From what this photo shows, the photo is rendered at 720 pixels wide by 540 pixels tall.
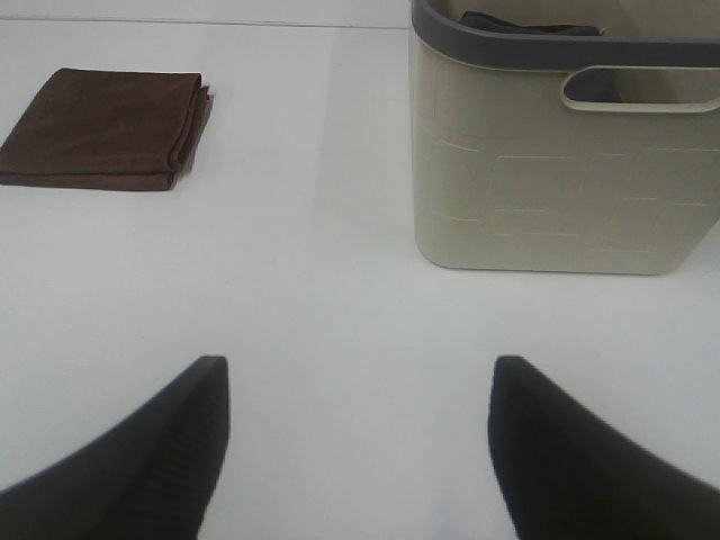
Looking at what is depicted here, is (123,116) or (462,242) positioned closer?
(462,242)

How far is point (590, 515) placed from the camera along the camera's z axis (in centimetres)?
7.7

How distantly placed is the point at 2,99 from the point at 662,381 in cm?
65.5

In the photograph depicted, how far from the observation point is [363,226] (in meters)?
0.478

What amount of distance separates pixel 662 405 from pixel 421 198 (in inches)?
8.34

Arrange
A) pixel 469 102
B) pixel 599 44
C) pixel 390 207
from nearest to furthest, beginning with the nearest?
pixel 599 44 → pixel 469 102 → pixel 390 207

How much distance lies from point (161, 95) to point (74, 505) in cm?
54.9

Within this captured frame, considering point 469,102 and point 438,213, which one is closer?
point 469,102

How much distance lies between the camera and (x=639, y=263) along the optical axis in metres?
0.424

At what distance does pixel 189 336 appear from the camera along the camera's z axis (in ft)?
1.349

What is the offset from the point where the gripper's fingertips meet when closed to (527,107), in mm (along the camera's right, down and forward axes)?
(91, -110, 191)

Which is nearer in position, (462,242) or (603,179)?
(603,179)

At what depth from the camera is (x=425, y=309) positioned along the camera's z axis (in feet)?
1.395

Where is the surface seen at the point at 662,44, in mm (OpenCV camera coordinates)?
(148, -101, 278)

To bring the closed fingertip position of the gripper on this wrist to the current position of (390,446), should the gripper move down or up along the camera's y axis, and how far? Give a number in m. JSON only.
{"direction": "down", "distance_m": 0.093}

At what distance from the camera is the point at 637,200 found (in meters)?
0.368

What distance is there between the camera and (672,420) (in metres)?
0.370

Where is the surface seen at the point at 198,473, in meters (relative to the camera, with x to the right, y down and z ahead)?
(-0.028, 0.039, 0.098)

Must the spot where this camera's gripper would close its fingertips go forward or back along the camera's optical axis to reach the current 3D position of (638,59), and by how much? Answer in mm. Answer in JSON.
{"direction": "forward", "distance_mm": 163}

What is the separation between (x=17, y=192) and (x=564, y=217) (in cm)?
45.9

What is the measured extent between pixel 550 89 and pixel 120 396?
33.1 cm

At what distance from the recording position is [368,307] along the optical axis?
0.427 metres

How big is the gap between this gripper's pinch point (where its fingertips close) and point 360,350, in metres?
0.286

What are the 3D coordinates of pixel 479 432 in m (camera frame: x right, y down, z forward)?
(0.077, 0.118, 0.366)

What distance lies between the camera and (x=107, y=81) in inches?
22.49

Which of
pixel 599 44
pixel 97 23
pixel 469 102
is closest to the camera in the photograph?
pixel 599 44

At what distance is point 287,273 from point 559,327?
8.27 inches
